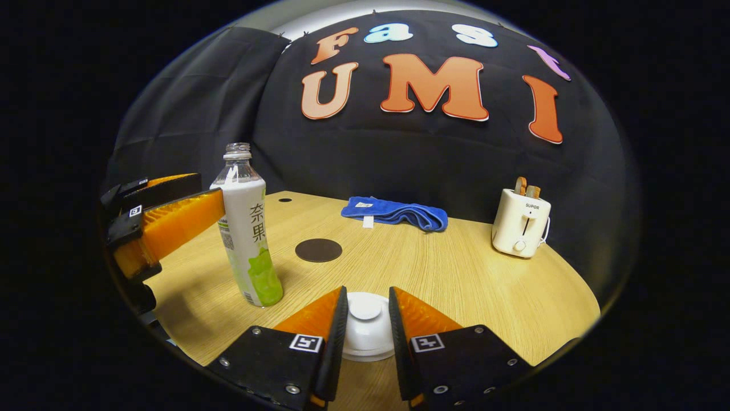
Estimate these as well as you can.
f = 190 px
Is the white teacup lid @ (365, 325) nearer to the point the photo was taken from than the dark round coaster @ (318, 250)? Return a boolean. true
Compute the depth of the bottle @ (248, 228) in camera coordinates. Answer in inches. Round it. 6 in
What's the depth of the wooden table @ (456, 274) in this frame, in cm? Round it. 28 cm
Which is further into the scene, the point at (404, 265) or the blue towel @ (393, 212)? the blue towel @ (393, 212)
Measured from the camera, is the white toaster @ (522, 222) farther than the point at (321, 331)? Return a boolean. true
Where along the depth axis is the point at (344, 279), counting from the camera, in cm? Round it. 27 cm
